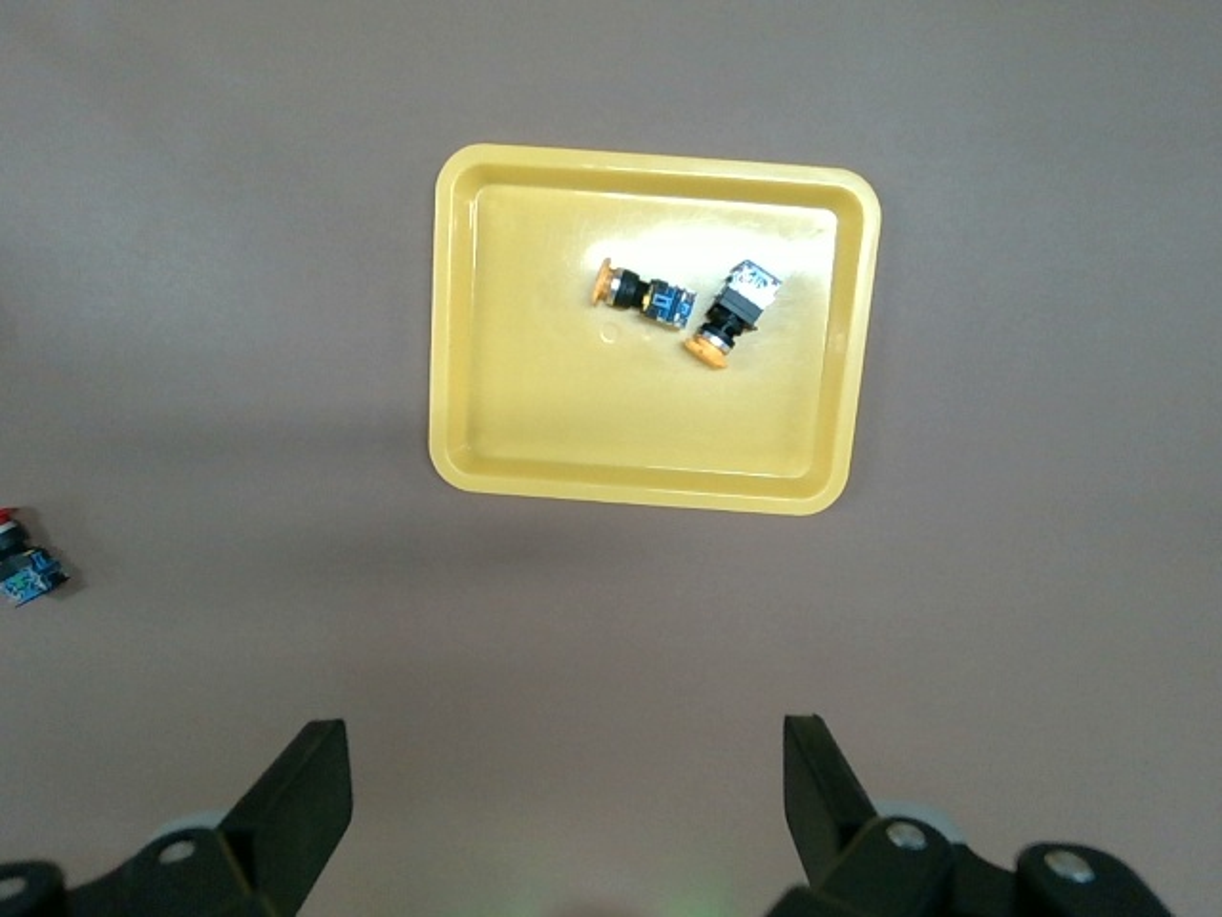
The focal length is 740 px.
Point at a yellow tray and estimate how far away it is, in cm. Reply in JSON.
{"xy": [476, 342], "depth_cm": 59.6}
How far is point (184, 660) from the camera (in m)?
0.651
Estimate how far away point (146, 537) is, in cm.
63.1
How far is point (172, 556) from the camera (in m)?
0.634
